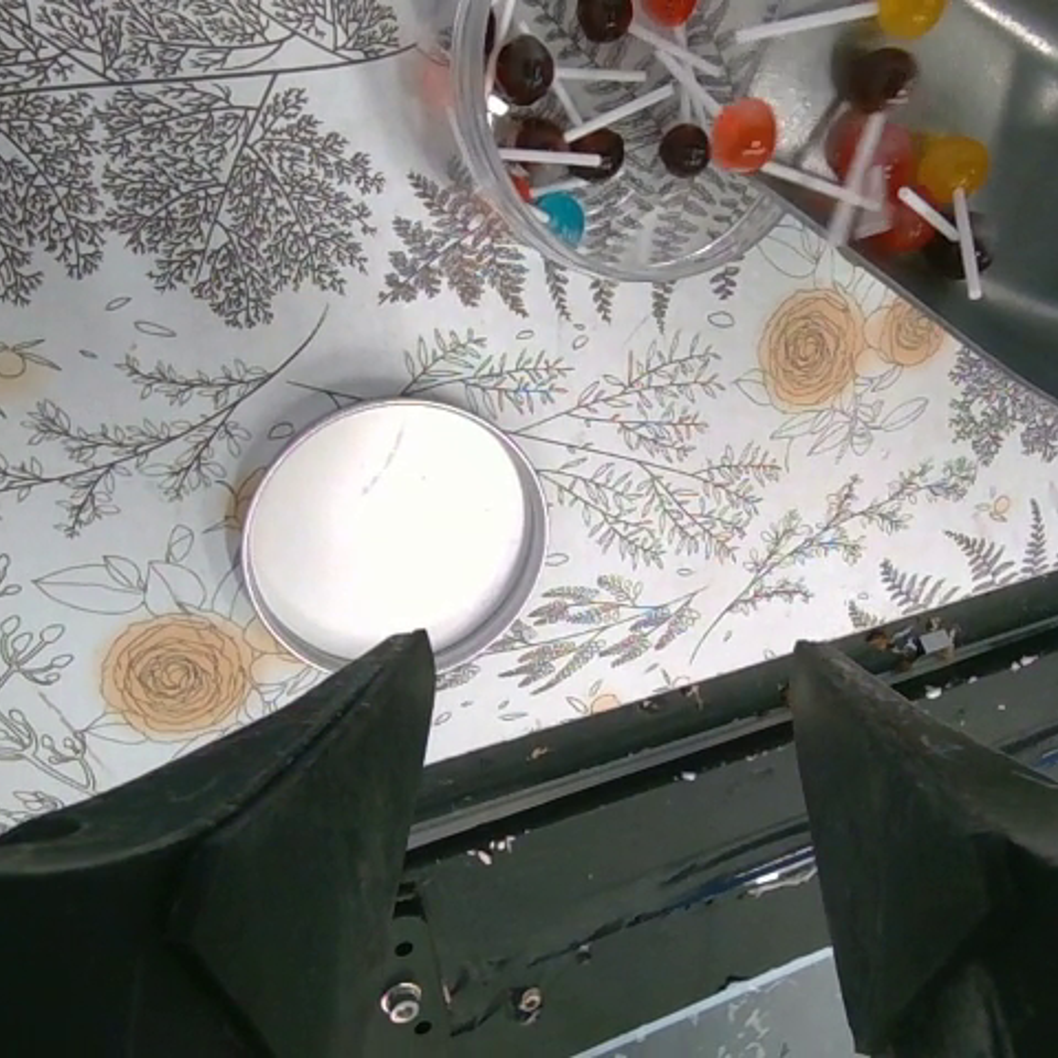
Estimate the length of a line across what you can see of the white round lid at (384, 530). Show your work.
Real size ~ 8.1 cm
Endpoints: (245, 530), (530, 530)
Size in pixels = 530 - 245 = 285 px
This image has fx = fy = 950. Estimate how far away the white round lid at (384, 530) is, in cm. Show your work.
Distance from the camera = focal length * real size / size in pixels = 950 * 8.1 / 285 = 27.0 cm
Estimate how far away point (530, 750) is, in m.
0.331
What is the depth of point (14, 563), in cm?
23.9
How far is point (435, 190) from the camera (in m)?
0.245
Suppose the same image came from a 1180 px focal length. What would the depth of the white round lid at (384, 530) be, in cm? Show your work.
Distance from the camera = focal length * real size / size in pixels = 1180 * 8.1 / 285 = 33.5 cm
